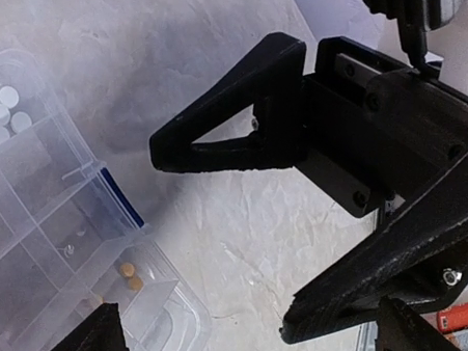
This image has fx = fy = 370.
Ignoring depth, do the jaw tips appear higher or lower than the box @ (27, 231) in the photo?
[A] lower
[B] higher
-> A
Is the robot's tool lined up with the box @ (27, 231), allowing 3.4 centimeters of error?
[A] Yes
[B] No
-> B
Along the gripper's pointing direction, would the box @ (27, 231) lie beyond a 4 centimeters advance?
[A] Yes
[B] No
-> B
